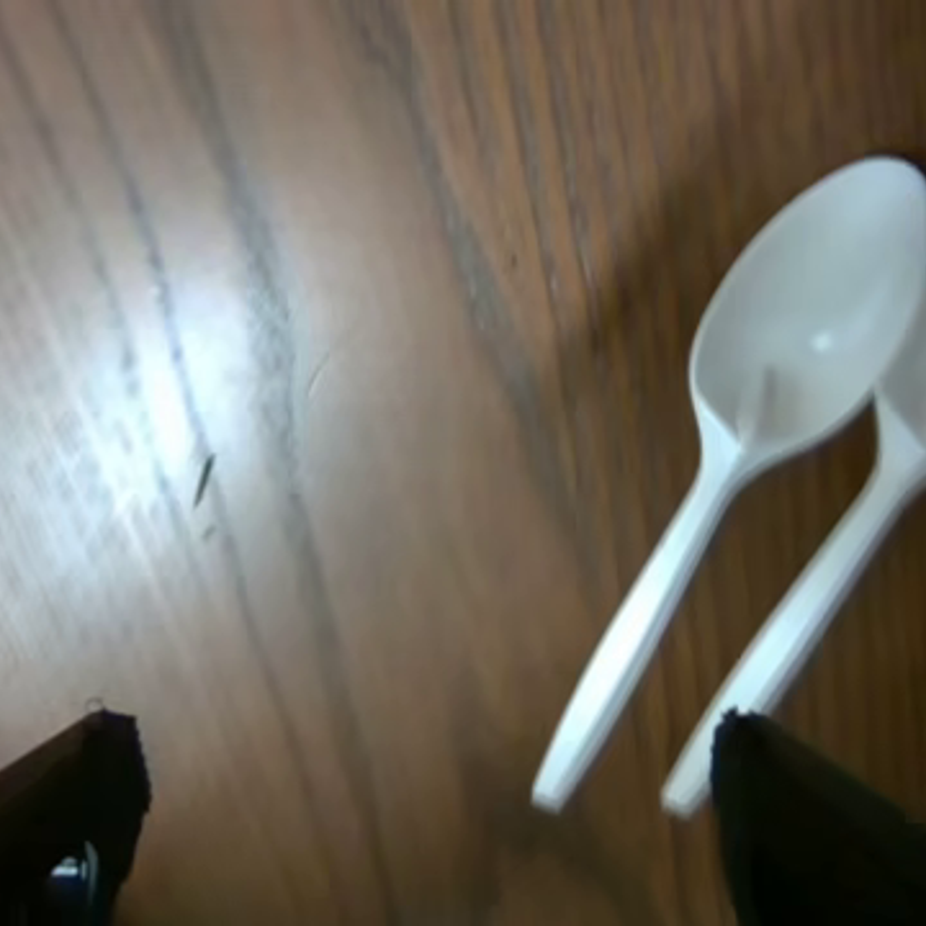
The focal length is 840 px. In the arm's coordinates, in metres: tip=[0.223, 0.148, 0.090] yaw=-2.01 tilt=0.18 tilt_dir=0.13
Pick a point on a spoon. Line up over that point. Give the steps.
Spoon: at (814, 304)
Spot straight below the gripper: (458, 474)
Error right in the picture ~ 0.070 m
Error up in the picture ~ 0.042 m
Picture right, in the arm's axes = (cos(yaw), sin(yaw)) = (cos(-2.01), sin(-2.01)) = (-0.425, -0.905)
Picture up, in the arm's axes = (-sin(yaw), cos(yaw)) = (0.905, -0.425)
Move = error right * picture right + error up * picture up = 0.070 * (-0.425, -0.905) + 0.042 * (0.905, -0.425) = (0.008, -0.081) m
Target = tip + move = (0.223, 0.148) + (0.008, -0.081) = (0.231, 0.067) m
Length of the move = sqrt(0.008**2 + (-0.081)**2) = 0.081 m
Lined up before the move (within 0.02 m)? 0.081 >= 0.02, so no
